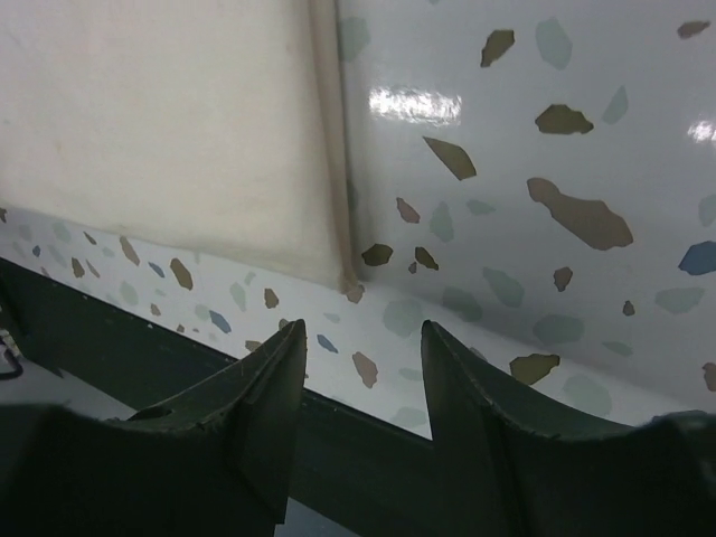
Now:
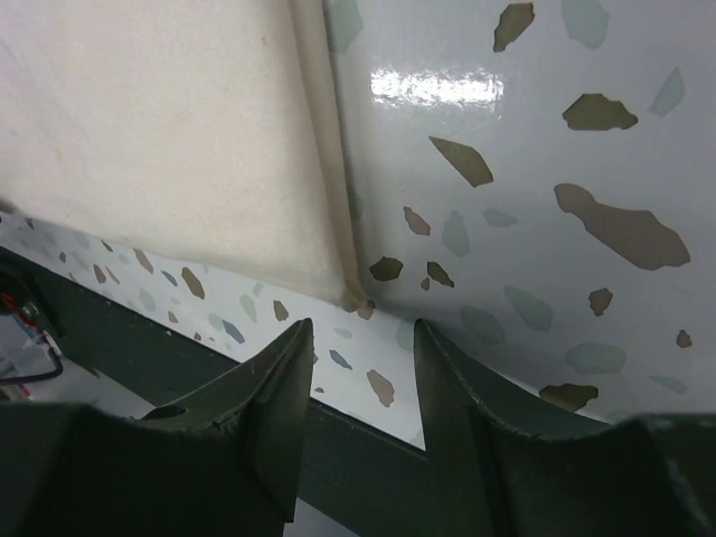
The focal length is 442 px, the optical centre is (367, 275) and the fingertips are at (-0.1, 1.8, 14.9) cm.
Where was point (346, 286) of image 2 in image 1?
[343, 269]
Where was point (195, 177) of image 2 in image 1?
[208, 168]
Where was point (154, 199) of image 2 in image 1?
[162, 189]
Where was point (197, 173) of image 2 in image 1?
[211, 165]
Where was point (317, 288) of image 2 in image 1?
[315, 270]
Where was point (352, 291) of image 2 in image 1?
[346, 275]
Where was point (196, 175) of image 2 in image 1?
[209, 166]
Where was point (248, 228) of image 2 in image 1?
[255, 215]
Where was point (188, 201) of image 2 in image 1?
[197, 191]
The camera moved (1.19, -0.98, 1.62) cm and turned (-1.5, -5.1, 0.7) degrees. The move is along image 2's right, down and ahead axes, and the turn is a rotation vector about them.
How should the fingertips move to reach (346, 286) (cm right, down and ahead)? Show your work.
In image 1: (343, 269)
Lens distortion: small
Without the rotation = (343, 269) rotated by (1.5, 5.1, -0.7) degrees = (382, 257)
Disparity in x = 382 - 346 = 36 px
Pixels from centre = 382 - 367 = 15 px
Depth = (focal length * move right - pixels from centre * move ahead) / disparity = (442 * 1.19 - 15 * 1.62) / 36 = (525.98 - 24.3) / 36 = 501.68 / 36 = 13.9 cm
Right of the camera = (x - centre x) * depth / focal length = (346 - 367) * 13.9 / 442 = -0.7 cm
Down from the camera = (y - centre y) * depth / focal length = (286 - 275) * 13.9 / 442 = 0.3 cm
From the fingertips = (right, down, depth) - fingertips = (-0.7, 0.3, 13.9) - (-0.1, 1.8, 14.9) = (-0.6, -1.5, -1.0) cm
Between the fingers? maybe
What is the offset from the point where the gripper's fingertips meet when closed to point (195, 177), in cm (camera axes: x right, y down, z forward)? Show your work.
In image 1: (208, 168)
Lens distortion: small
Without the rotation = (208, 168) rotated by (1.5, 5.1, -0.7) degrees = (249, 160)
Disparity in x = 249 - 195 = 54 px
Pixels from centre = 249 - 367 = -118 px
Depth = (focal length * move right - pixels from centre * move ahead) / disparity = (442 * 1.19 - (-118) * 1.62) / 54 = (525.98 - (-191.16)) / 54 = 717.14 / 54 = 13.3 cm
Right of the camera = (x - centre x) * depth / focal length = (195 - 367) * 13.3 / 442 = -5.2 cm
Down from the camera = (y - centre y) * depth / focal length = (177 - 275) * 13.3 / 442 = -2.9 cm
From the fingertips = (right, down, depth) - fingertips = (-5.2, -2.9, 13.3) - (-0.1, 1.8, 14.9) = (-5.1, -4.7, -1.6) cm
Between the fingers? no
